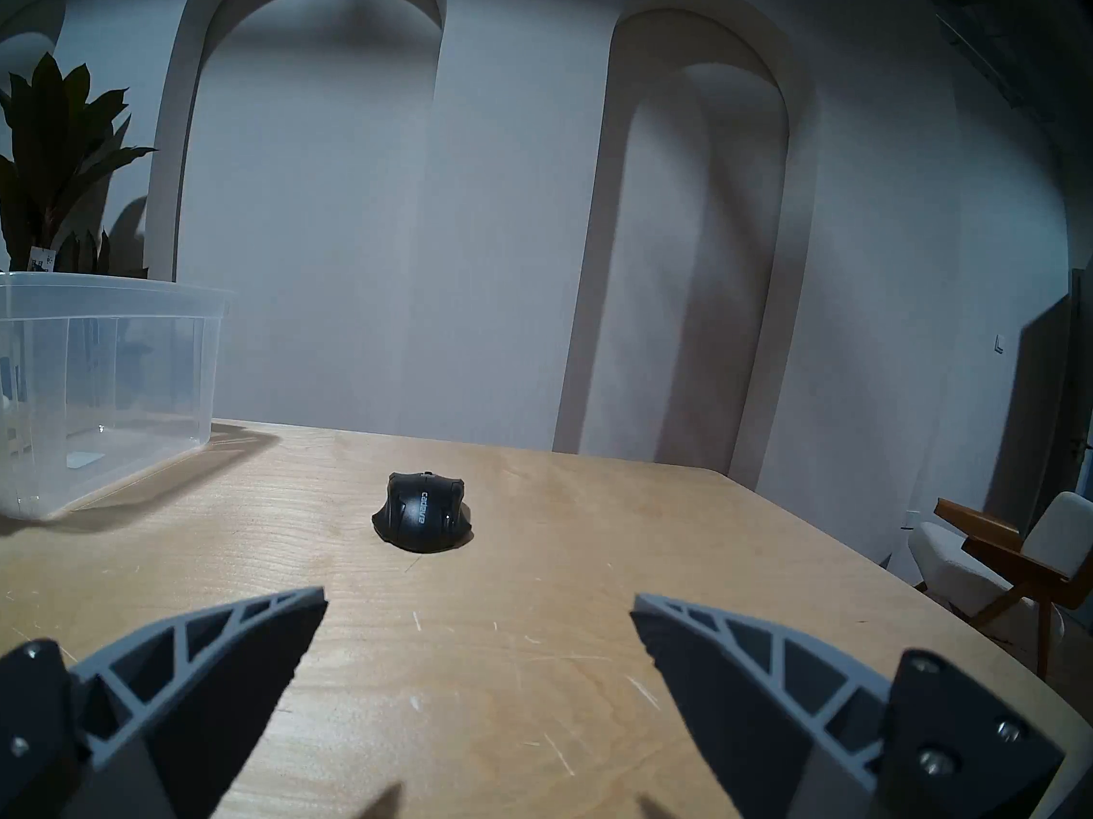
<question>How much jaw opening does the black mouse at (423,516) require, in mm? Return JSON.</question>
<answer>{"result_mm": 69}</answer>
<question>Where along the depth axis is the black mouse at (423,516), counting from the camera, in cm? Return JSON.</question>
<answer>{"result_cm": 32.7}</answer>
